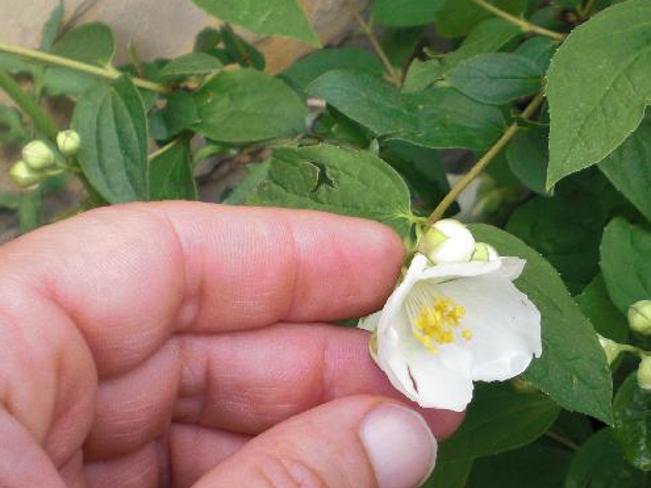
1. Taking depth into account, what's the distance between the white flower at (455, 329) and point (625, 247) in centimeters? Number only.
4.5
2. Tell me how far into the scene the white flower at (455, 329) sits, measured from the camera. Answer in centimeters. Number only.
30.5
3. What's the spatial distance between point (435, 121) and point (284, 388) in centimeters? Number only.
6.4
4. how far away is point (435, 121) from the camera in this shot
Answer in centimeters. Number only.
32.2
5. In this picture, how far from the camera is point (625, 247) in centimeters? Number only.
32.7
6. Work out how far point (342, 186) is from the camera's viewpoint. Answer in centimeters. Number only.
29.9
7. Looking at this photo, what's the depth of point (284, 388) in centimeters? Number only.
32.3
